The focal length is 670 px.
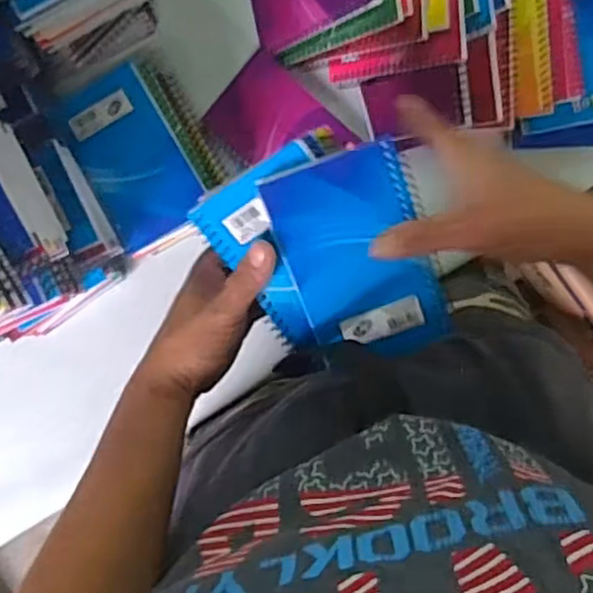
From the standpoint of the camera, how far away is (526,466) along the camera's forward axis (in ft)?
0.895

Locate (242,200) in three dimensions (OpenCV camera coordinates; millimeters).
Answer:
(-31, -57, 396)

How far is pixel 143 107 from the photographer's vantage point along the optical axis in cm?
53.7

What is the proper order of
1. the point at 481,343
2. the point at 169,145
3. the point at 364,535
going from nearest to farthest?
the point at 364,535
the point at 481,343
the point at 169,145

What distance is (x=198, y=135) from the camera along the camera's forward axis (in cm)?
57.8

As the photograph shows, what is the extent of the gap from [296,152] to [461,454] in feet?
0.614

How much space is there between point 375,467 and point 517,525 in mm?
85

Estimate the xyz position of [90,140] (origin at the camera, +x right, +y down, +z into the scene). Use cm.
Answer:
(-16.2, -12.5, 54.2)

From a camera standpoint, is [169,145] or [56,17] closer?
[56,17]

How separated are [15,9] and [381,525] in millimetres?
365

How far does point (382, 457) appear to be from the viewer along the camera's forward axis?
12.28 inches

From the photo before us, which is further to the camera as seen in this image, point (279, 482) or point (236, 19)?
point (236, 19)

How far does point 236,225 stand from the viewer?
40.1 cm

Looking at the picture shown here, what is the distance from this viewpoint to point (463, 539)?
0.237 m

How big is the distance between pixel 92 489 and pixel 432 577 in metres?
0.233

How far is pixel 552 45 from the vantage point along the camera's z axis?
526 millimetres

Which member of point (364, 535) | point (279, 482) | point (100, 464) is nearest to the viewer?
point (364, 535)

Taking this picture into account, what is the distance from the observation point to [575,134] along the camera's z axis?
0.559 metres

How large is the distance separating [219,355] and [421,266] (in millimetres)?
135

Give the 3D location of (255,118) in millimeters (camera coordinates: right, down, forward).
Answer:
(-34, -152, 572)

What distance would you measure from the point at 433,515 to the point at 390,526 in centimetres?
1.7

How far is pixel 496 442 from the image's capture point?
0.295 metres

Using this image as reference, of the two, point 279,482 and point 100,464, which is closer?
point 279,482
